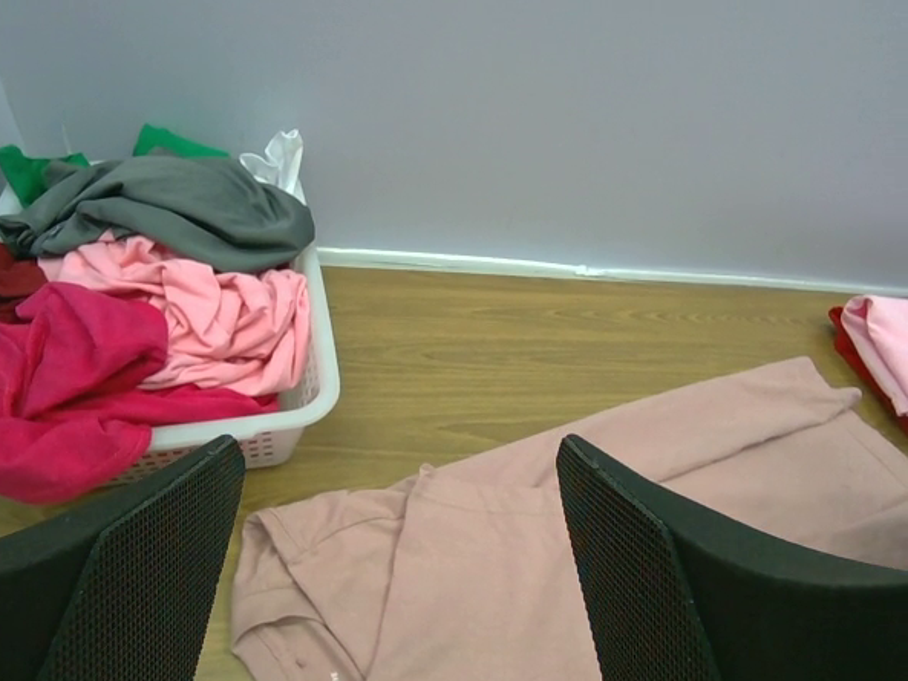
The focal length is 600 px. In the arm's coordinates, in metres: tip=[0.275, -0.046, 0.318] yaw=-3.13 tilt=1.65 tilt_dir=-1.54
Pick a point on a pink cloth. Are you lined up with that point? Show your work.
Pink cloth: at (239, 325)
Where the gripper would land if lowered straight down: below the image
Error right in the image ≈ -0.108 m
Error up in the image ≈ 0.250 m
Image right, in the arm's axes = (cos(yaw), sin(yaw)) = (cos(-3.13), sin(-3.13)) = (-1.000, -0.012)
Image up, in the arm's axes = (-sin(yaw), cos(yaw)) = (0.012, -1.000)
Move = error right × image right + error up × image up = -0.108 × (-1.000, -0.012) + 0.250 × (0.012, -1.000) = (0.111, -0.249) m
Target = tip + move = (0.275, -0.046) + (0.111, -0.249) = (0.386, -0.295) m
Distance to move = √(0.111² + (-0.249)²) = 0.273 m
Lined up (within 0.02 m)? 0.273 ≥ 0.02, so no
